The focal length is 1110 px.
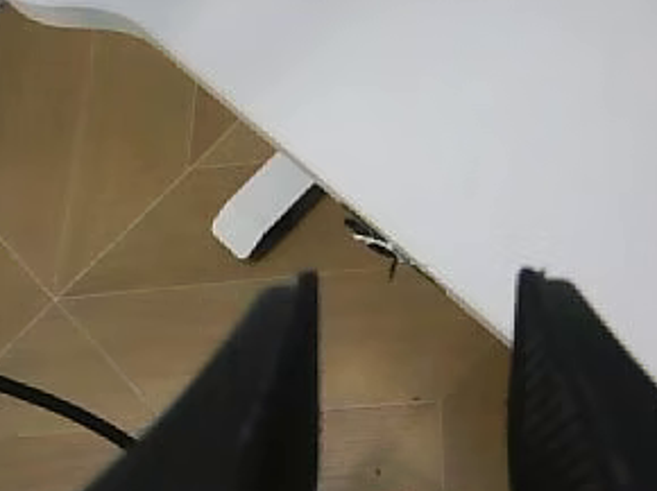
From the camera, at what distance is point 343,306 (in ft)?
4.196

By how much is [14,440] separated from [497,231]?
3.711 feet

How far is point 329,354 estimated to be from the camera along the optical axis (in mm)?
1261

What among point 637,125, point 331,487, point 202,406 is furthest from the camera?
point 331,487

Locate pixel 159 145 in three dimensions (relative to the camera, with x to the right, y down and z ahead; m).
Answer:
(-0.221, -0.132, 1.476)

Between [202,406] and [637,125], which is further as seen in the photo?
[637,125]

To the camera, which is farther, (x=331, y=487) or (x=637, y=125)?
(x=331, y=487)

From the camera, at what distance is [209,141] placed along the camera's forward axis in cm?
145.4

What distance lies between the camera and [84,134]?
5.000ft

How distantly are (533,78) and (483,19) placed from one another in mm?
31

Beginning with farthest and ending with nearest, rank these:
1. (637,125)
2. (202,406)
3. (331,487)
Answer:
1. (331,487)
2. (637,125)
3. (202,406)

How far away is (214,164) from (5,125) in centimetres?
33.6

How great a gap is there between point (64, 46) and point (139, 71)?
0.454ft

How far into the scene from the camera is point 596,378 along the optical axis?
9.4 cm

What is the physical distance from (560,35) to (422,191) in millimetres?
74

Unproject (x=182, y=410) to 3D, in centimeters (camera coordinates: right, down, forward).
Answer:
(-1.2, 1.3, 9.3)

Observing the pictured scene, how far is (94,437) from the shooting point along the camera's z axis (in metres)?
1.354

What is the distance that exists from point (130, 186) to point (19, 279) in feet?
0.585

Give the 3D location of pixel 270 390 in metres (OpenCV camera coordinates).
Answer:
(-0.005, 0.012, 0.094)

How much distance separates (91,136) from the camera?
1520 mm

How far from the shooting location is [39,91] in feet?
5.184

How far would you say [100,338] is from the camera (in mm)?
1395
